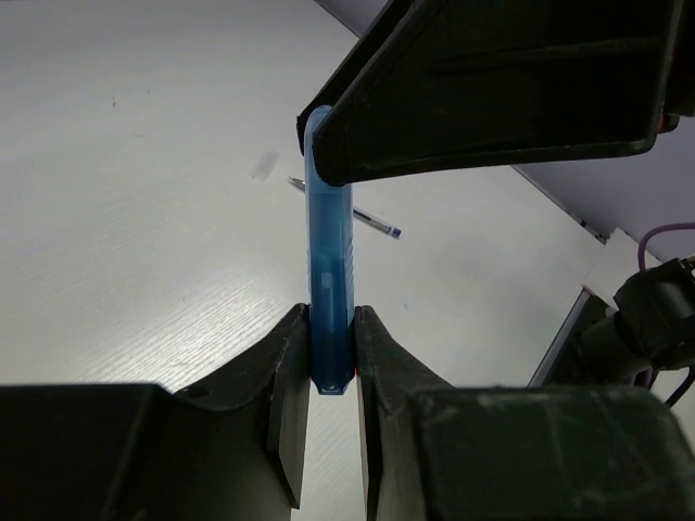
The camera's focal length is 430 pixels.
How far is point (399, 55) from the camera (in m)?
0.094
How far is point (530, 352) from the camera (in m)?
0.453
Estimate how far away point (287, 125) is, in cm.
52.2
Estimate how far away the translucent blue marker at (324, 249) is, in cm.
12.0
